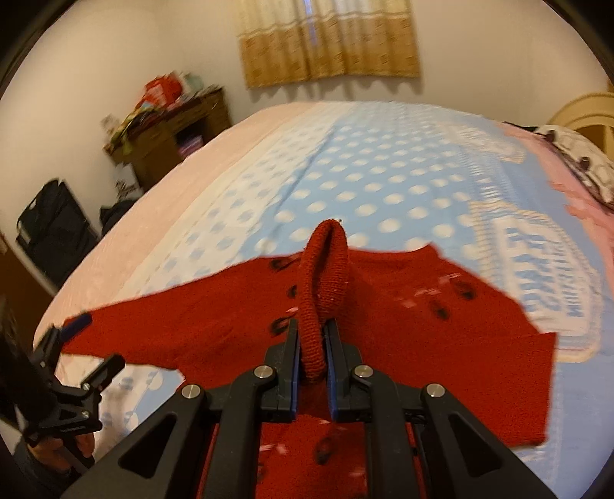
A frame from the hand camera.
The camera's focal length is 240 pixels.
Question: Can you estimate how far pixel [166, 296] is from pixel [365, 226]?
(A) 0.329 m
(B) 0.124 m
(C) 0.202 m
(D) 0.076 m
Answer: A

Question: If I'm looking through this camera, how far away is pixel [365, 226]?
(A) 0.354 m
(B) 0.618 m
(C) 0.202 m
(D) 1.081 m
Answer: A

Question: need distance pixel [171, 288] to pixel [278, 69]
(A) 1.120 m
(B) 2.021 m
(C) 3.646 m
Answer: B

